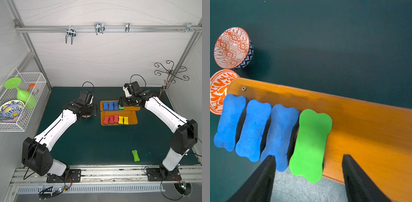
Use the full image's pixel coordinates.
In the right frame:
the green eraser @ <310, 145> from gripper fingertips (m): 0.039
